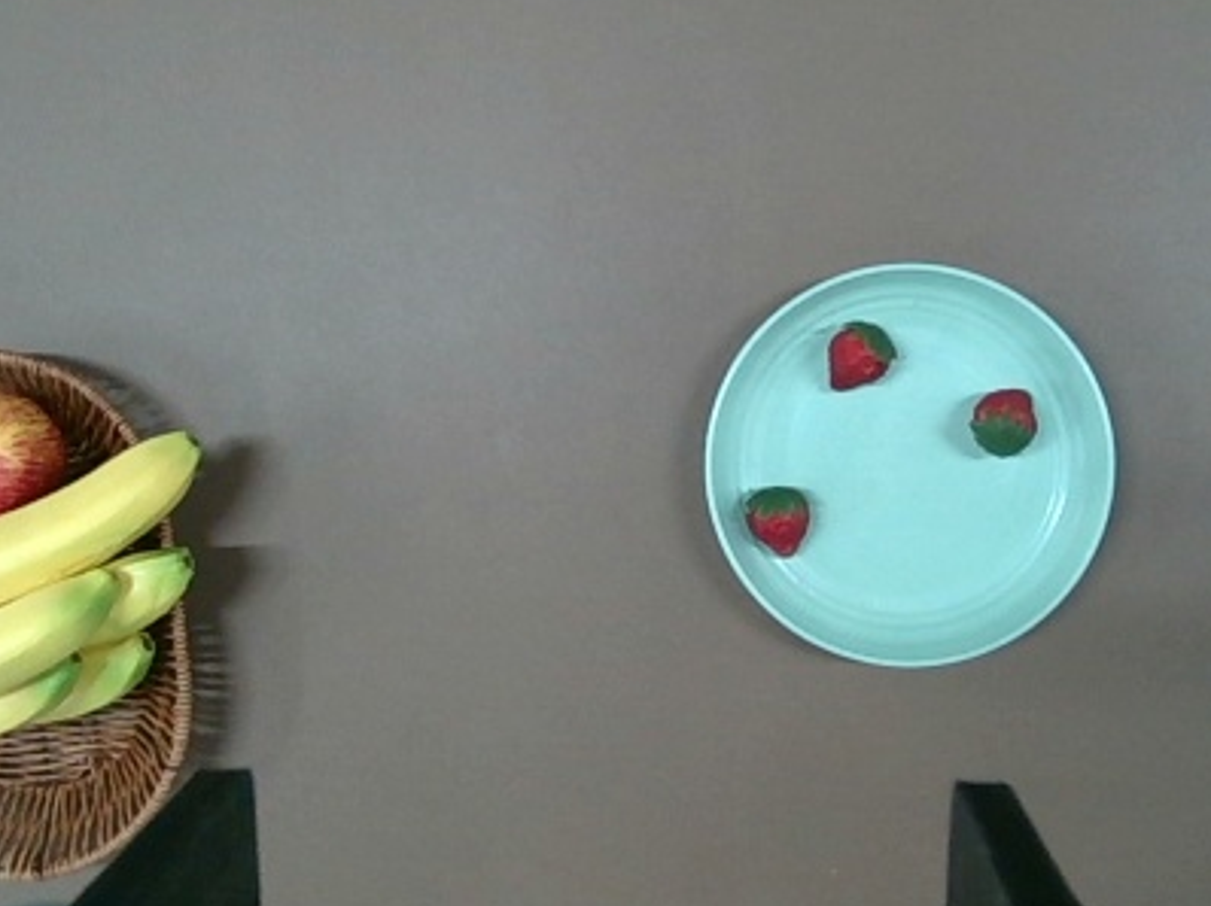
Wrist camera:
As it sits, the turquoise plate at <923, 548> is 1.9 cm tall.
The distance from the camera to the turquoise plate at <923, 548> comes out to 59.9 cm.
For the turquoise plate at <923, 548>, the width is 19.7 cm.
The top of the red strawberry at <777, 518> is 3.0 cm above the work surface.
